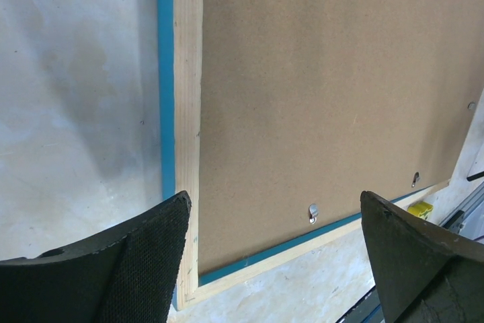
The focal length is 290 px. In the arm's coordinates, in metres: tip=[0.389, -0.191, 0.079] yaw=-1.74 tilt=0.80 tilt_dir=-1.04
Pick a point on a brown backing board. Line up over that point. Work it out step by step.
Brown backing board: at (343, 81)
Going straight down, the gripper lands at: (225, 166)
Offset right in the picture ≈ 0.104 m
Offset up in the picture ≈ 0.047 m
Picture right, in the arm's axes = (cos(yaw), sin(yaw)) = (cos(-1.74), sin(-1.74)) = (-0.168, -0.986)
Picture up, in the arm's axes = (-sin(yaw), cos(yaw)) = (0.986, -0.168)
Move = offset right × picture right + offset up × picture up = 0.104 × (-0.168, -0.986) + 0.047 × (0.986, -0.168) = (0.029, -0.110) m
New position = tip + move = (0.389, -0.191) + (0.029, -0.110) = (0.418, -0.301) m
Length of the move = √(0.029² + (-0.110)²) = 0.114 m
Lined up before moving (within 0.02 m)? 0.114 ≥ 0.02, so no
